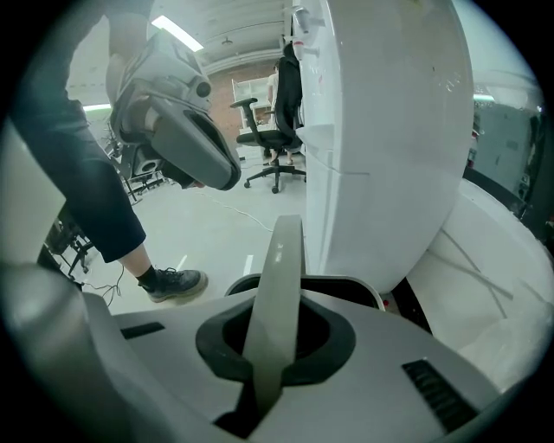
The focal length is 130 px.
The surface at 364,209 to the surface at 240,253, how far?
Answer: Straight line: 23 in.
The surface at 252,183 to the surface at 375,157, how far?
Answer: Straight line: 55 in.
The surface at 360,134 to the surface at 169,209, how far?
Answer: Straight line: 62 in.
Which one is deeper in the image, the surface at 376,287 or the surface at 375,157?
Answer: Farther: the surface at 376,287
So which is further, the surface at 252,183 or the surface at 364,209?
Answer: The more distant is the surface at 252,183.
